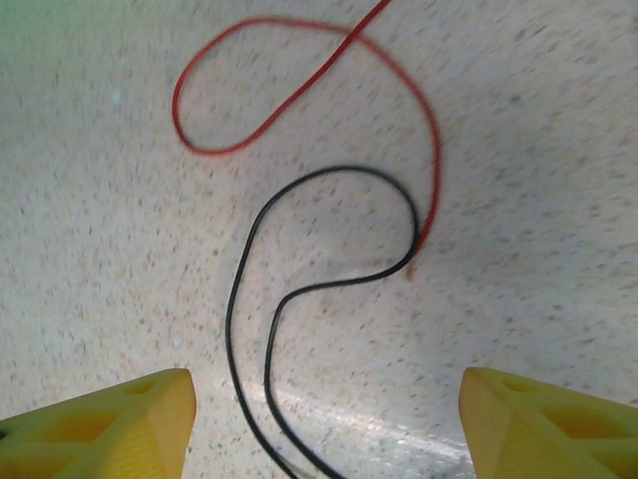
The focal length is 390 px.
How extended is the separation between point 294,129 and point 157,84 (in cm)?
10.9

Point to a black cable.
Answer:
[339,169]

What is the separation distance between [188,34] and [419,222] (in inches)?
7.60

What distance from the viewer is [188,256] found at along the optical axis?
0.24 meters

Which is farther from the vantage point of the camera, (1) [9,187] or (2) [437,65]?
(1) [9,187]

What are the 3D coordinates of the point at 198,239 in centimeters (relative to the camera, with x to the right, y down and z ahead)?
(-7.5, -0.2, 24.0)

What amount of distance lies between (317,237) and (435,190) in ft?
0.22

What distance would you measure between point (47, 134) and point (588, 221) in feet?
1.16

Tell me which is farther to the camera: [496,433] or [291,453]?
[291,453]

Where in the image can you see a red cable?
(435, 170)

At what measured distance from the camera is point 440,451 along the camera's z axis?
0.613 feet

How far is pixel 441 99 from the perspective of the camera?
0.20m

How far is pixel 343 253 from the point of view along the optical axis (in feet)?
0.69

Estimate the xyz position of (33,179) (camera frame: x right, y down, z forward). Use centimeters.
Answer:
(-21.7, -4.9, 29.3)

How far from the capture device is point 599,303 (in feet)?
0.56

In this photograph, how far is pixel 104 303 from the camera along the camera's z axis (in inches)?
10.30

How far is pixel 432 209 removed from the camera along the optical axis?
0.20 metres

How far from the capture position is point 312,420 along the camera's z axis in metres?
0.21

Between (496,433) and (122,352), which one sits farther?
(122,352)
